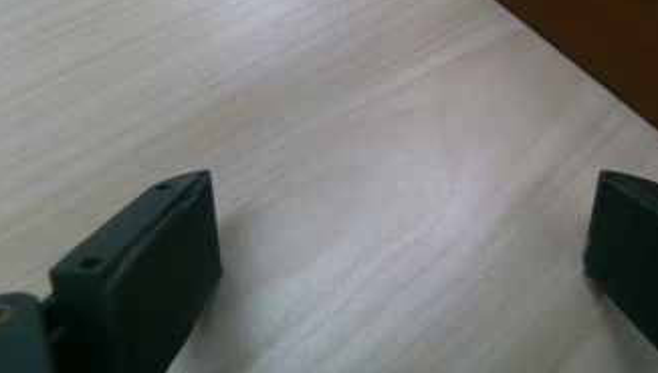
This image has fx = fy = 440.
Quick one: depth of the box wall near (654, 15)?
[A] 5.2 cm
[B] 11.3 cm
[B] 11.3 cm
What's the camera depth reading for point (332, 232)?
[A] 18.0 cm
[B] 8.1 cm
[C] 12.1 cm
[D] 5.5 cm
[C] 12.1 cm
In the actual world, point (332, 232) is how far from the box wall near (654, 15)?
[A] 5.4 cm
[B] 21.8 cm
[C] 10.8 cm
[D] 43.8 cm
[C] 10.8 cm
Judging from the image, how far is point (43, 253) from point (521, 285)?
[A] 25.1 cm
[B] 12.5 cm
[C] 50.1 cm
[B] 12.5 cm
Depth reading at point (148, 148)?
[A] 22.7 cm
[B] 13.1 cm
[B] 13.1 cm
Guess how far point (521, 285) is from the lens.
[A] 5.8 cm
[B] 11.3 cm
[B] 11.3 cm
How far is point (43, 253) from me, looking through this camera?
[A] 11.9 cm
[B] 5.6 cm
[A] 11.9 cm
